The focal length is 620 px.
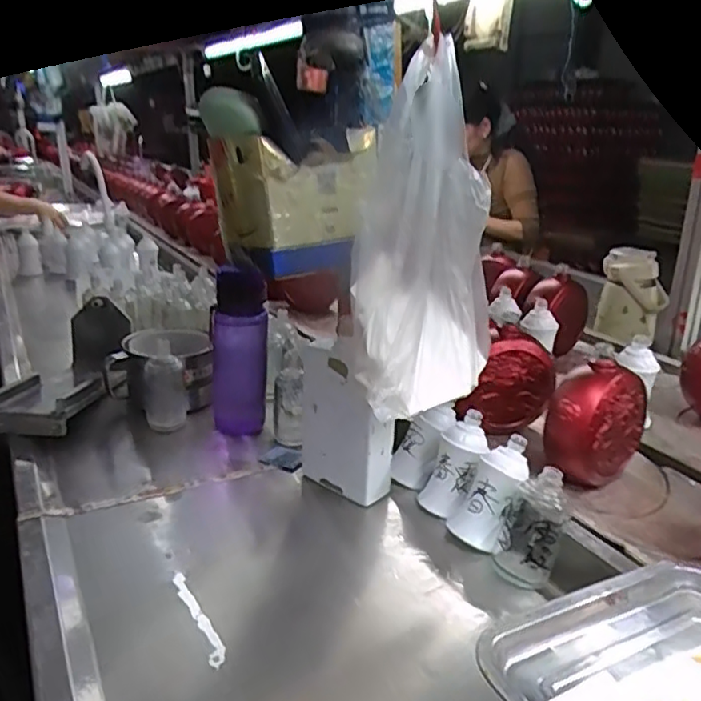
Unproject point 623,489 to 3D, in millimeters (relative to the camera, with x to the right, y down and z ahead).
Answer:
(314, 160, 716)

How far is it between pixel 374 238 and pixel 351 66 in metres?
0.215

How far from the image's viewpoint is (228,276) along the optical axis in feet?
2.607

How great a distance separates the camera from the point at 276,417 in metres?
0.876

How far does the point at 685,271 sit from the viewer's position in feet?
3.622

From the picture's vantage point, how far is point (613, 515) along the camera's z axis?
2.198ft

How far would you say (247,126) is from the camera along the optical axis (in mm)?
585

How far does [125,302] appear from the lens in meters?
1.122

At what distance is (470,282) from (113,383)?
60.7cm

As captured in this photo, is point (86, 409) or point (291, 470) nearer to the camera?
point (291, 470)

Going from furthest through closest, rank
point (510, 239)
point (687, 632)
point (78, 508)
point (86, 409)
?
point (510, 239), point (86, 409), point (78, 508), point (687, 632)

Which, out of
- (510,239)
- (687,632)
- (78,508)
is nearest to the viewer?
(687,632)

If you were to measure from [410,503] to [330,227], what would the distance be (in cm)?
33.1

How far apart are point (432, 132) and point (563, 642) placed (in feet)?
1.380

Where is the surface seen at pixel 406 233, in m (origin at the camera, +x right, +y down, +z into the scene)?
(0.052, -0.109, 0.577)

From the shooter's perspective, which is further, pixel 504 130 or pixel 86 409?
pixel 504 130

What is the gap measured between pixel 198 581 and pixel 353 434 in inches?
9.59

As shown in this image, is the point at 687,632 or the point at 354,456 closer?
the point at 687,632

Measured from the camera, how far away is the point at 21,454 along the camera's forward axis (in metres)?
0.783

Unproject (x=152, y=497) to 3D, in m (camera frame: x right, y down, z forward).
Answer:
(-0.226, 0.168, 0.711)

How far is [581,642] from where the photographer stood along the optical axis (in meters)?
0.463

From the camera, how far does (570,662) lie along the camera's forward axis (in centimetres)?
45.0

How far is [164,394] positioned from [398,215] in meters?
0.463
